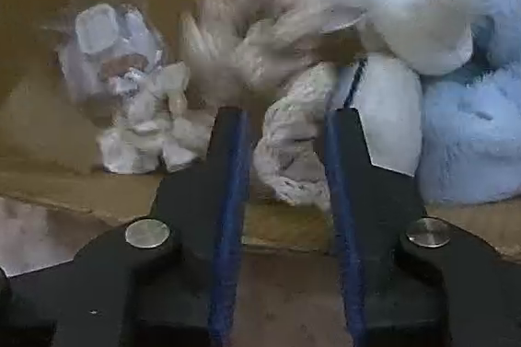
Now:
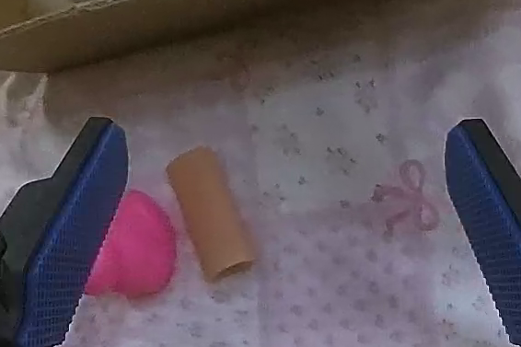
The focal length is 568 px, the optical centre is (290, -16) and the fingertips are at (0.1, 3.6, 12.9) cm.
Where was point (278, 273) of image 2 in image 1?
out of view
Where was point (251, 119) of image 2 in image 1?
[269, 307]
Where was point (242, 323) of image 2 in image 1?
out of view
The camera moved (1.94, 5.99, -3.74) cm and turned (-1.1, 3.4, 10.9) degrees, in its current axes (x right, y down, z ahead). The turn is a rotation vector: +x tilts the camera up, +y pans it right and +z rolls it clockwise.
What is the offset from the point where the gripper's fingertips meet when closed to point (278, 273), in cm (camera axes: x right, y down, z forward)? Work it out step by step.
Same point in image 1: out of view, so can't triangulate
Depth by eye ≈ 19.1 cm
Right of the camera ≈ -0.4 cm
Down from the camera ≈ 10.7 cm
Offset = (right, down, depth) − fingertips = (-0.4, 10.7, 19.1) − (0.1, 3.6, 12.9) = (-0.5, 7.1, 6.2) cm
Between the fingers? no
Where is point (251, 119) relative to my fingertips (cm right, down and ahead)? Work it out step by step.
Same point in image 1: (269, 307)
Lens distortion: too large to triangulate
Depth by eye ≈ 21.8 cm
Right of the camera = (x − centre x) × depth / focal length = (251 − 290) × 21.8 / 568 = -1.5 cm
Down from the camera = (y − centre y) × depth / focal length = (119 − (-16)) × 21.8 / 568 = 5.2 cm
Offset = (right, down, depth) − fingertips = (-1.5, 5.2, 21.8) − (0.1, 3.6, 12.9) = (-1.6, 1.6, 8.9) cm
Between the fingers? no
